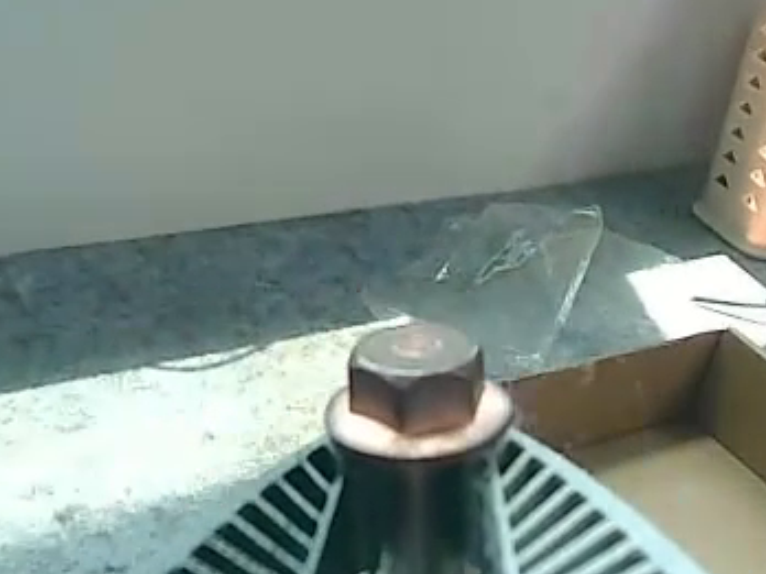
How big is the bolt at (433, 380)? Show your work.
Real size ~ 1.5 cm
Edges: (348, 380), (483, 380)
Size in pixels = 483 - 348 = 135 px
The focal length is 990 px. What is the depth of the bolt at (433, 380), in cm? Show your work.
Depth = focal length * real size / size in pixels = 990 * 1.5 / 135 = 11.0 cm
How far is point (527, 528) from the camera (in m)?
0.098
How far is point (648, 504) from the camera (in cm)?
39.6
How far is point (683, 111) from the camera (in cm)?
66.0
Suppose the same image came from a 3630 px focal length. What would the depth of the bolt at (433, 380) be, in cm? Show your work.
Depth = focal length * real size / size in pixels = 3630 * 1.5 / 135 = 40.3 cm
